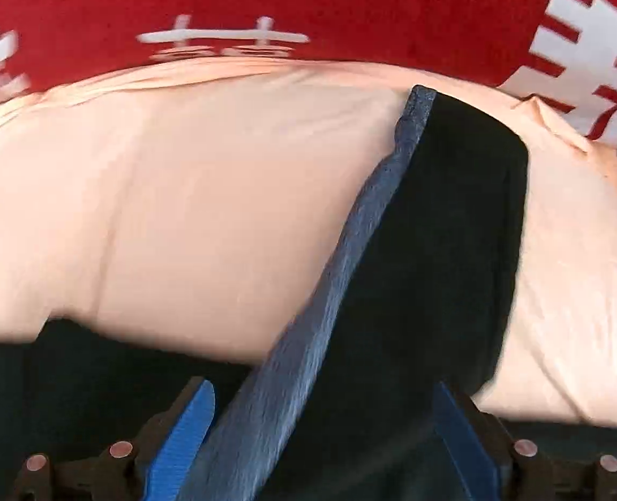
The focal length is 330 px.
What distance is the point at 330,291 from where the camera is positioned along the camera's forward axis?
207 mm

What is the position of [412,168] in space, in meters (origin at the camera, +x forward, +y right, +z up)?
(0.246, 0.080, 0.066)

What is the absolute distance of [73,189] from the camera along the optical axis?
256mm

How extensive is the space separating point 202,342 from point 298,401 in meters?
0.09

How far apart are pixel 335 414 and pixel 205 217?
17.5cm

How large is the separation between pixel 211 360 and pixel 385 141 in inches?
9.03

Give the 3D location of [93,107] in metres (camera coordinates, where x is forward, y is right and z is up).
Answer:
(0.280, -0.233, 0.164)

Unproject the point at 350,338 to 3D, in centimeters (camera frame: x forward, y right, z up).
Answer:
(20.2, 2.6, -5.5)

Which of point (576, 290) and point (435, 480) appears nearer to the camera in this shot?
point (435, 480)

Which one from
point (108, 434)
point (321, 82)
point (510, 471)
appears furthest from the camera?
point (321, 82)

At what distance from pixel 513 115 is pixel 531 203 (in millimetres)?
112

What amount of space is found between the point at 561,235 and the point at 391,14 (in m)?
0.27

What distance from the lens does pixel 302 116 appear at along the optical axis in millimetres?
285

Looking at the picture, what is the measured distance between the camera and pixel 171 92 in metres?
0.29

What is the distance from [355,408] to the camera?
0.603ft

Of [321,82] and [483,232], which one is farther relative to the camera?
[321,82]

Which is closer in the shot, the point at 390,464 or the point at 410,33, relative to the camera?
the point at 390,464

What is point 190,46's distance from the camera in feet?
0.86

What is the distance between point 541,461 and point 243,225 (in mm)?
237

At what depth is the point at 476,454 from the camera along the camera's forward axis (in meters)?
0.07

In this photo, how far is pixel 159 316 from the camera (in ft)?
0.75

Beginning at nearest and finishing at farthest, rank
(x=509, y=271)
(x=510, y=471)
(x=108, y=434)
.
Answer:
(x=510, y=471)
(x=108, y=434)
(x=509, y=271)

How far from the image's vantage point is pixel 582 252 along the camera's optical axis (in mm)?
268
